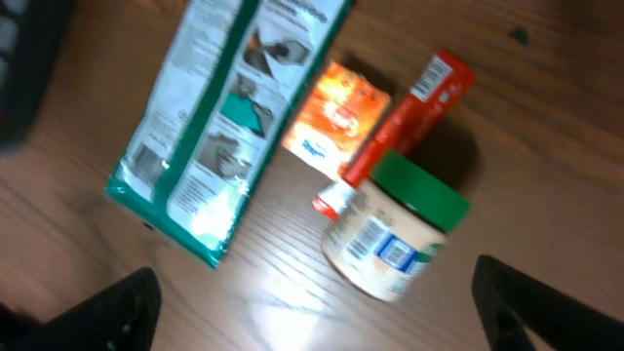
[request] Which of the jar at <384, 240> or the pale green packet at <250, 45> could be slid left, as the camera sees it, without getting any closer to the other?
[reply] The pale green packet.
[request] If a robot asked for the item further left, in the camera's view, chose wrongly, which did it take, the pale green packet at <250, 45> or the jar at <384, 240>?
[reply] The jar.
[request] Ranking the objects by how close they appear to the image's bottom edge, closest first, does the small orange packet at <341, 113> rank above the pale green packet at <250, 45>?
[reply] Yes.
